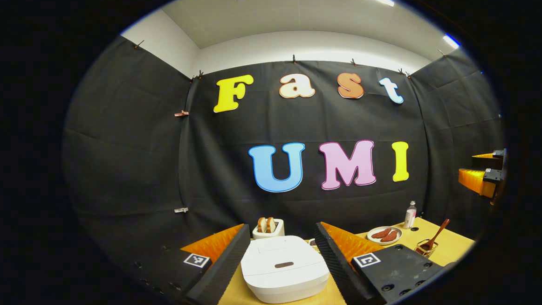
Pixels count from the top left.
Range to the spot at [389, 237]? 18.3 in, roughly.
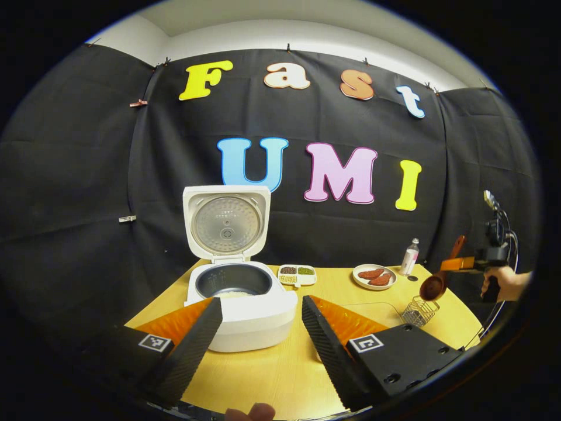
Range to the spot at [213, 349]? 11.5 in, roughly.
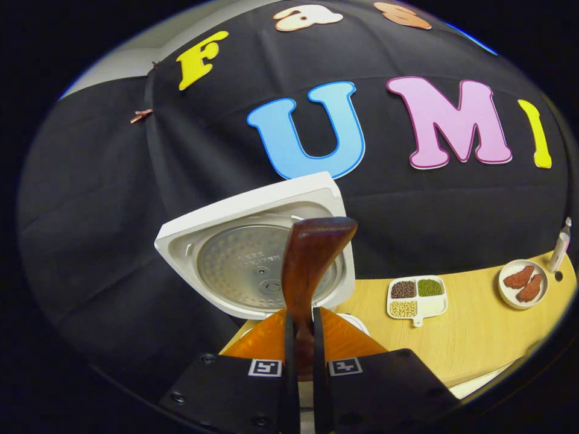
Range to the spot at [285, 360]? 2.7 in, roughly.
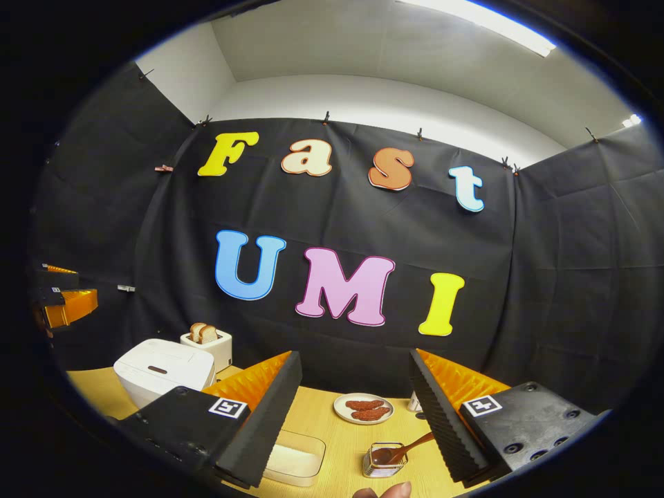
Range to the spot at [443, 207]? 35.9 in, roughly.
